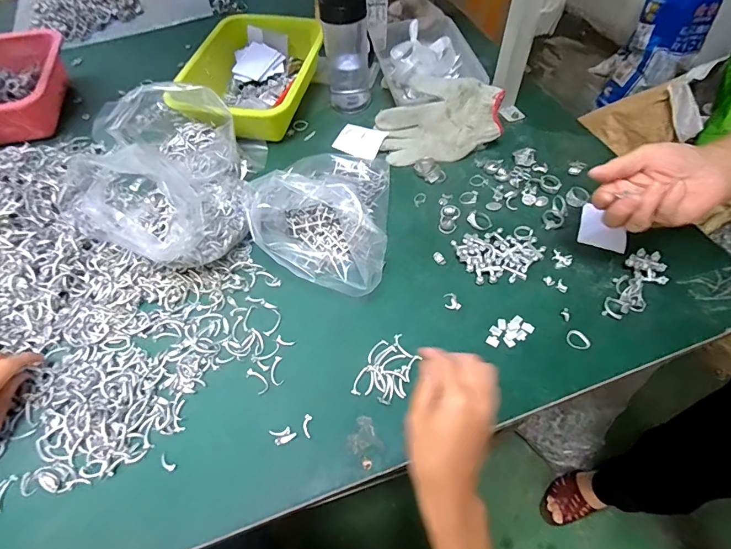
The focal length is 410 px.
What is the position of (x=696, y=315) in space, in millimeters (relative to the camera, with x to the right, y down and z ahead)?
(355, 44, 440)

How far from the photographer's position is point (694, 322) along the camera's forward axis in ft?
1.426

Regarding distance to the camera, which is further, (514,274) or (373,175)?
(373,175)

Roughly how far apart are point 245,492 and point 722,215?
4.295ft

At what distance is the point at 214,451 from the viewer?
1.264 feet

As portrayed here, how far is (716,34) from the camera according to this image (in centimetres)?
143.7

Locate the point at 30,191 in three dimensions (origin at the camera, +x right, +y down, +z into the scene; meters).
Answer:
(-0.430, -0.107, 0.526)

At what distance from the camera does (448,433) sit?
12.32 inches

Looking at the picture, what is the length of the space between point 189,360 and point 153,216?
18.0 cm

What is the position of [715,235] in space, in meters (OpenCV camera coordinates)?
(0.947, -0.107, 1.108)

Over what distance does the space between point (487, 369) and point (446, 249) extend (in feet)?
0.603

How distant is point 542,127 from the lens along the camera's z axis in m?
0.634

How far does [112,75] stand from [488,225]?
0.774 m

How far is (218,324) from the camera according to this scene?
463 millimetres

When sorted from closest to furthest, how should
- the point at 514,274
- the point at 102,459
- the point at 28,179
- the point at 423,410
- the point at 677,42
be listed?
the point at 423,410, the point at 102,459, the point at 514,274, the point at 28,179, the point at 677,42

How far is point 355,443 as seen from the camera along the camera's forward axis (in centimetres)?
38.5

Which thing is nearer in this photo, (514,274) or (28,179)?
(514,274)

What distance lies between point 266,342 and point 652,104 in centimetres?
131.2

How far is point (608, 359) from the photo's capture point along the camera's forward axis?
0.413 m

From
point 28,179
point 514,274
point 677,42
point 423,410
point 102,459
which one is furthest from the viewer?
point 677,42

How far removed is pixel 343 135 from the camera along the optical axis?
62.9 centimetres

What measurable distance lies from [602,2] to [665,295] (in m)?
2.169

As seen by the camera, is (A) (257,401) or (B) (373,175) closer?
(A) (257,401)
